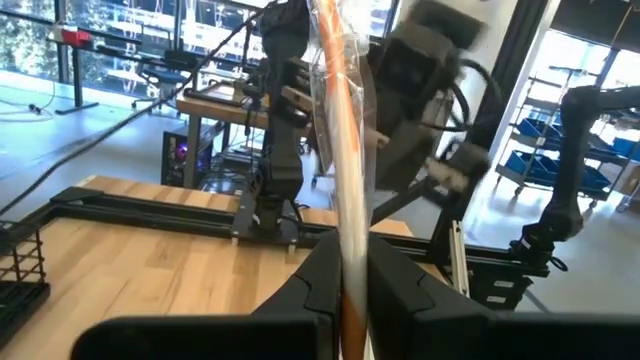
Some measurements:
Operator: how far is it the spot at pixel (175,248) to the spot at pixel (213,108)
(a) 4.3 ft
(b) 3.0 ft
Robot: (a)
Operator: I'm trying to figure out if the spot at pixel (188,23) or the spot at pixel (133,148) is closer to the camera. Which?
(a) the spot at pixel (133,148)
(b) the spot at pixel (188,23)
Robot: (a)
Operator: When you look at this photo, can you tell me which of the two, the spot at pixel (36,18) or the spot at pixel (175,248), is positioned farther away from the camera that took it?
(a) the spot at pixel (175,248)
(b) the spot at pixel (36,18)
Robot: (b)
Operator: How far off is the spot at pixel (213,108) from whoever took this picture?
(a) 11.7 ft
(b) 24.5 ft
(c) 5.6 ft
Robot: (c)
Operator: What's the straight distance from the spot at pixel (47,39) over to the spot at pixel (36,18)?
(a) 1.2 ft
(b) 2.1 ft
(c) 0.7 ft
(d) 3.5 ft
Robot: (c)
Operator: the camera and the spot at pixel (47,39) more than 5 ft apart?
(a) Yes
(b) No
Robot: (a)
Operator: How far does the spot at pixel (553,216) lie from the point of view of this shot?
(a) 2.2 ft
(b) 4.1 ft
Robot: (a)
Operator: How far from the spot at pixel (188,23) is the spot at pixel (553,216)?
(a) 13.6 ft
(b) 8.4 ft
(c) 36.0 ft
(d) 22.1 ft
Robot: (a)
